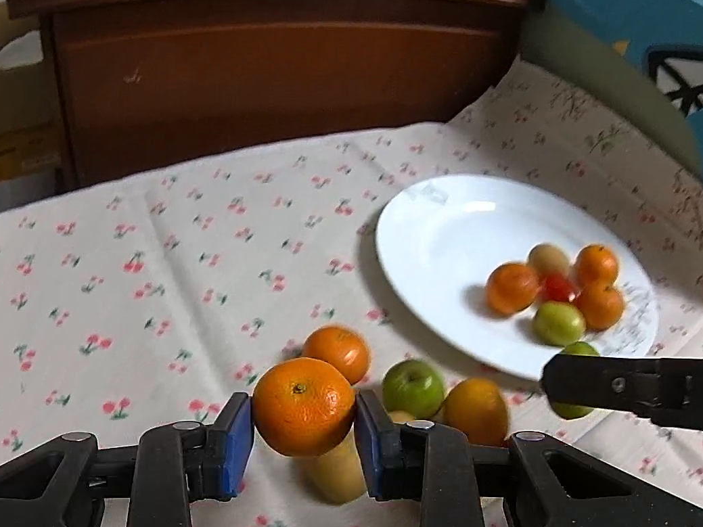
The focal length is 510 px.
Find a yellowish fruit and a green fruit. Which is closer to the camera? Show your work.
Yellowish fruit: at (337, 474), depth: about 19.4 cm
Green fruit: at (413, 389), depth: about 21.9 cm
Depths: 19.4 < 21.9
Closer to the camera: yellowish fruit
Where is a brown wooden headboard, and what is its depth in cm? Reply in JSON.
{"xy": [279, 72], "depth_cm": 41.7}
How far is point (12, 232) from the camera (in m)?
0.314
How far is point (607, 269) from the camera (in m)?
0.297
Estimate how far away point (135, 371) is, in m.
0.245
